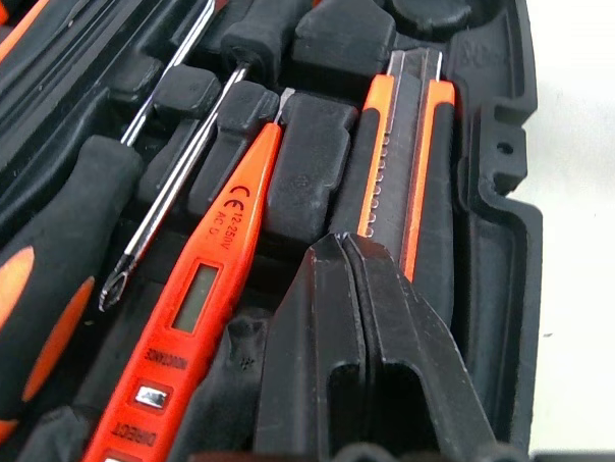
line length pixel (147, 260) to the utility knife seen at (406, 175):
2.9 in
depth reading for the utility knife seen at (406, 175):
4.4 in
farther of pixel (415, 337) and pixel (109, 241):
pixel (109, 241)
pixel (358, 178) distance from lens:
4.3 in
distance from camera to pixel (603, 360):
4.1 in
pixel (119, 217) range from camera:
4.4 in
